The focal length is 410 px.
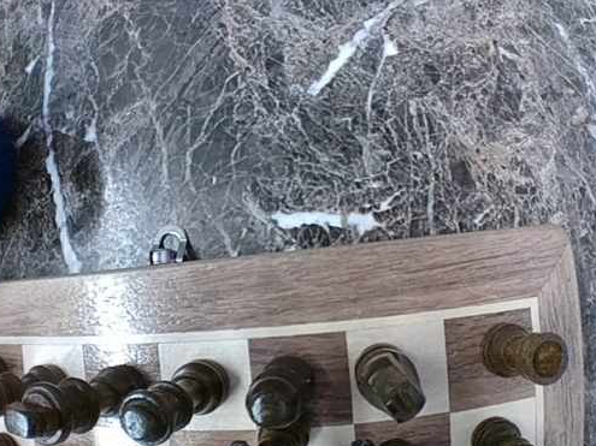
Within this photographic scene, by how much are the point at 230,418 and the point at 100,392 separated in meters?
0.042

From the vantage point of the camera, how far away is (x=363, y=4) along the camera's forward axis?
0.569 ft

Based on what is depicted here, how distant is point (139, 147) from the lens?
16.9 cm

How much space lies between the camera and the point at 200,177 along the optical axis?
0.535 ft

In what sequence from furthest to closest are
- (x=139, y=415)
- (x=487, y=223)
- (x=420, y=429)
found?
(x=487, y=223) > (x=420, y=429) > (x=139, y=415)

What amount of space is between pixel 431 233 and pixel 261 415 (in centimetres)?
9.8

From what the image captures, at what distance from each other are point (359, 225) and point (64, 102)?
15.4 centimetres

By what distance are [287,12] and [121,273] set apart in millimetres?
135

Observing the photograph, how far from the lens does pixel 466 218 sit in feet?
0.493

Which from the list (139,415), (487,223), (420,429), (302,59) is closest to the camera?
(139,415)

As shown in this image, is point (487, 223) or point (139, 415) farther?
point (487, 223)

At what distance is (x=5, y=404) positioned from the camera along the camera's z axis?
9.4 centimetres

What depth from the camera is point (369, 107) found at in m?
0.163

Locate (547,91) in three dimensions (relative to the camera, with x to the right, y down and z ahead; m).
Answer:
(0.112, -0.061, 0.158)

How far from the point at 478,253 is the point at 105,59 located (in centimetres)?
18.8

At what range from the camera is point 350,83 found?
16.5cm

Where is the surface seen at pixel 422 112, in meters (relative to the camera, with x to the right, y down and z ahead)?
(0.050, -0.046, 0.160)

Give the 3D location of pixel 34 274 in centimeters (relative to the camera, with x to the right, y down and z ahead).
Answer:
(-12.1, 2.2, 16.2)

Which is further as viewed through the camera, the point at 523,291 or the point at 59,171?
the point at 59,171

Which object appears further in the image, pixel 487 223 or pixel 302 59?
pixel 302 59

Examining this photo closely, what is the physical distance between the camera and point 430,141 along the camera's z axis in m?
0.158

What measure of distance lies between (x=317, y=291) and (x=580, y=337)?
0.093 metres

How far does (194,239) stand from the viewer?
0.158 m
